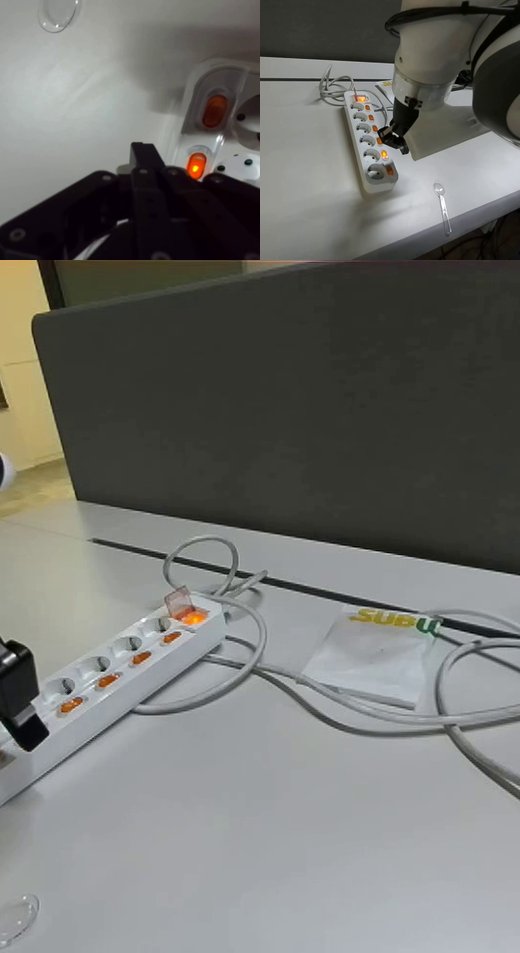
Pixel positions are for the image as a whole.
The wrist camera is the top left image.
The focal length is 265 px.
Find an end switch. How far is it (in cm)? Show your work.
Position in the image: (215, 110)
Edges: (209, 127), (220, 94)
Apparent span = sqrt((220 - 209)^2 + (127 - 94)^2) = 35 px
Actual span ≈ 2.4 cm
Distance from the camera = focal length * actual span / apparent span = 265 * 2.4 / 35 = 18.2 cm
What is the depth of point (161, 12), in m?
0.190
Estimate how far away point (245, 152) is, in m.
0.197
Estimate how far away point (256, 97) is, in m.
0.190
